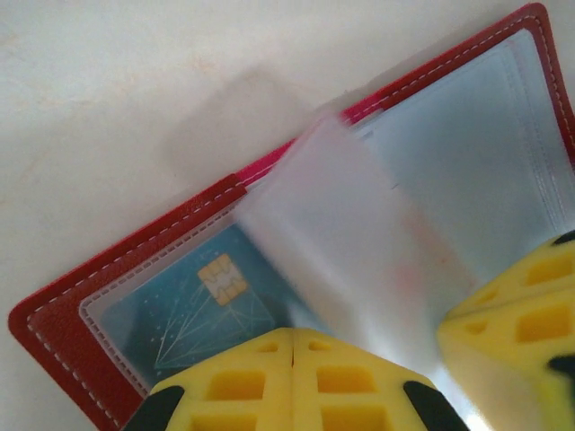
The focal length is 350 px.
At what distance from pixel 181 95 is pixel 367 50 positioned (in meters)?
0.05

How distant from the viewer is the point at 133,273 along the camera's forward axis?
0.264 ft

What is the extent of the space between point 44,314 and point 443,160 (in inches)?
4.33

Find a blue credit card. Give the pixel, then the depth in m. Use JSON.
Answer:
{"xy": [207, 306], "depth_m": 0.085}

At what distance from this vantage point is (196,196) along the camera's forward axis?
0.278ft

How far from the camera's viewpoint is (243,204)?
0.09 m

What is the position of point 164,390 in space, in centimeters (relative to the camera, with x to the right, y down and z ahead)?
(-2.2, 3.1, 6.2)

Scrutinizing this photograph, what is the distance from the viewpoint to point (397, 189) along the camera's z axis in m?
0.10

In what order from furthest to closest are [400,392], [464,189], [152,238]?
[464,189]
[152,238]
[400,392]

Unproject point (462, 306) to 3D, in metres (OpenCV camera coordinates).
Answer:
(0.046, 0.024, 0.093)

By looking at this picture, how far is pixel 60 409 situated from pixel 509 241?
136 millimetres

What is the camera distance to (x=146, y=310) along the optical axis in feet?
0.27

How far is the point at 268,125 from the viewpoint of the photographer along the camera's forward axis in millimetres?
88

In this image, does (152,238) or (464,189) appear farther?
(464,189)

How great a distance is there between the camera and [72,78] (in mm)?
74

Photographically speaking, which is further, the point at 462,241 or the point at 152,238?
the point at 462,241

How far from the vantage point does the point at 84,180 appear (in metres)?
0.08

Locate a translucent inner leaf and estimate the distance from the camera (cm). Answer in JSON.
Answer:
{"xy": [350, 243], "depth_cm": 8.9}

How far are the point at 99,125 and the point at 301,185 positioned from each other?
48mm
